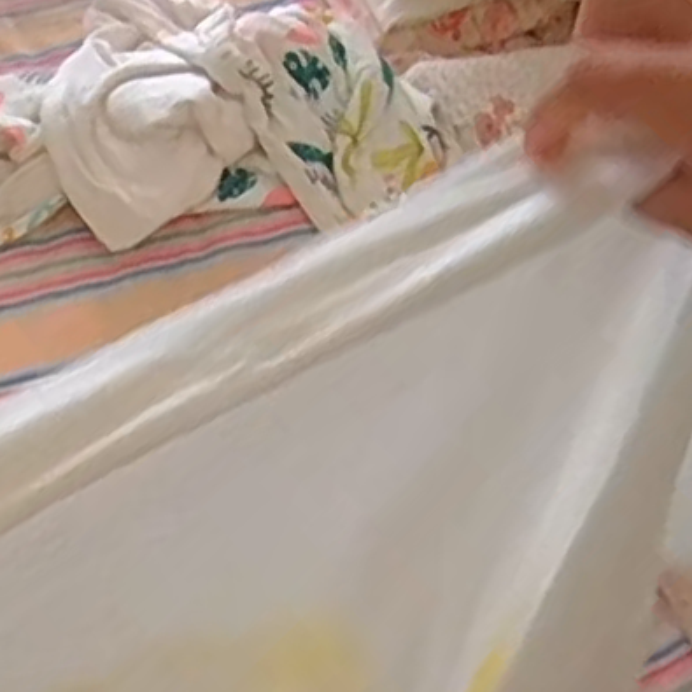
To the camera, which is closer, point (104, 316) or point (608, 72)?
point (608, 72)

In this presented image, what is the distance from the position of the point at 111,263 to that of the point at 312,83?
0.994ft

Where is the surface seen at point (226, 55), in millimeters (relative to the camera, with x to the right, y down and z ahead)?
(-130, -318, 1150)

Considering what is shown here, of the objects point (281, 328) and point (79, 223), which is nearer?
point (281, 328)

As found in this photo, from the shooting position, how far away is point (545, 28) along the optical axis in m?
1.35

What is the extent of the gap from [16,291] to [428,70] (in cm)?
50.8

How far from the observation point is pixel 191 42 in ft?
3.96

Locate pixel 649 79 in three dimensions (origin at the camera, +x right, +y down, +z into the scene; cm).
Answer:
(8.2, -7.2, 28.9)

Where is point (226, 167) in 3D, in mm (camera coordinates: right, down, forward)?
(-129, -193, 1144)

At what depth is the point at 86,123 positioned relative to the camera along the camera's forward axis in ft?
3.63

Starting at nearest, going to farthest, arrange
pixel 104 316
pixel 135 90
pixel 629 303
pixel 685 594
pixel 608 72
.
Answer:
pixel 608 72 → pixel 629 303 → pixel 685 594 → pixel 104 316 → pixel 135 90

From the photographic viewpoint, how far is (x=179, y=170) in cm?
111.9

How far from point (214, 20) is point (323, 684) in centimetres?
85.0

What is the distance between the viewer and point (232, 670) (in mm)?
633

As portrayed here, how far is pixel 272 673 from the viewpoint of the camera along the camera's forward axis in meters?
0.61

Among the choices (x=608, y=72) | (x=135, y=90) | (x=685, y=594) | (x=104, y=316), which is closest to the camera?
(x=608, y=72)

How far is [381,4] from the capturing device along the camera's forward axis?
1298mm

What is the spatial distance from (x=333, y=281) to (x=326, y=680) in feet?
1.07

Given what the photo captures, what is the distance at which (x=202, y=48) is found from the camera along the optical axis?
3.933ft

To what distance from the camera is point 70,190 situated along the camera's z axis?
1.08 metres

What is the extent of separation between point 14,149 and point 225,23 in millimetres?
284

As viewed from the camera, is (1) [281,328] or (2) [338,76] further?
(2) [338,76]

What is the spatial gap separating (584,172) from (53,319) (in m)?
0.79
